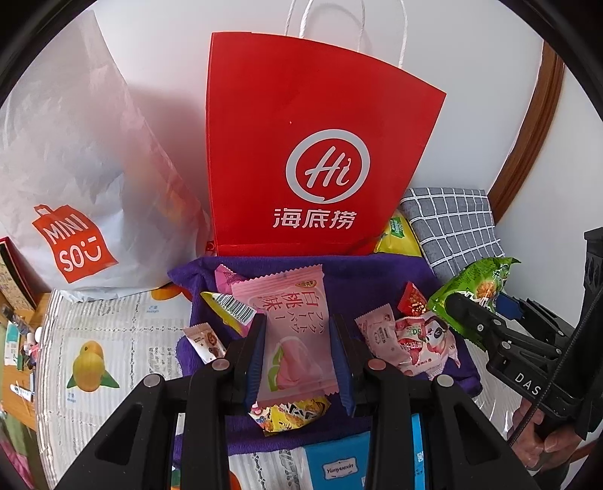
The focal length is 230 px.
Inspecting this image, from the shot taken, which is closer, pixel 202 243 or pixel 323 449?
pixel 323 449

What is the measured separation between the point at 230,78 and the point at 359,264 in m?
0.264

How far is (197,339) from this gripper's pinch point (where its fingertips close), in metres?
0.113

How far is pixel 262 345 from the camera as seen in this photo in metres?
0.099

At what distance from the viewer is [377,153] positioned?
0.202 m

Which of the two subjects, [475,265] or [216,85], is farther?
[475,265]

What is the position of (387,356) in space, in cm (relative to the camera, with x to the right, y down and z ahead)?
(9.7, 10.2, 22.2)

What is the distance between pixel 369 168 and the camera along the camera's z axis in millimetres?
214

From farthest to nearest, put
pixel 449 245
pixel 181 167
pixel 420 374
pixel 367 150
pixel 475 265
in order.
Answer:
pixel 449 245 > pixel 181 167 > pixel 420 374 > pixel 367 150 > pixel 475 265

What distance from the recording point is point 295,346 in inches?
4.05

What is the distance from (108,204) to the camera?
13.6 cm

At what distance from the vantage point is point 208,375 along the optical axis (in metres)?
0.068

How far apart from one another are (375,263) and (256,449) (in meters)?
0.270

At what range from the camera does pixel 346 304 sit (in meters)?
0.292

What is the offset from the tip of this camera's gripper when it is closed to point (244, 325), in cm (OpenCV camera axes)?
(-4.3, 1.7, 4.9)

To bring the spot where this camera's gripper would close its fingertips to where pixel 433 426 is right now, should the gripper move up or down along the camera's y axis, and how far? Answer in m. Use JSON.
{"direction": "down", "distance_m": 0.017}

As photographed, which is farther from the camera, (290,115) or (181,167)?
(181,167)

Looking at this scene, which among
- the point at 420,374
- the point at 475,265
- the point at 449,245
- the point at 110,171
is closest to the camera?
the point at 110,171

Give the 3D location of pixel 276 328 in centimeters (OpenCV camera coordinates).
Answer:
(-1.0, 3.2, 10.7)

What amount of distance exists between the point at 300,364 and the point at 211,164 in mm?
171

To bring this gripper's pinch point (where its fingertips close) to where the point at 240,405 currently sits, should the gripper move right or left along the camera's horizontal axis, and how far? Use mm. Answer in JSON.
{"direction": "left", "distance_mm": 18}

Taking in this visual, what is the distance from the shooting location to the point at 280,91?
141 millimetres

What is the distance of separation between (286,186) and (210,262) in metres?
0.123

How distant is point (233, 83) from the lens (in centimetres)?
12.7

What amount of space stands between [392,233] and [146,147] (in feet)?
1.124

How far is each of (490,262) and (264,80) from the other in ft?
0.743

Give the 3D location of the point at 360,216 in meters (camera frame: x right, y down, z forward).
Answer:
(0.074, -0.054, 0.266)
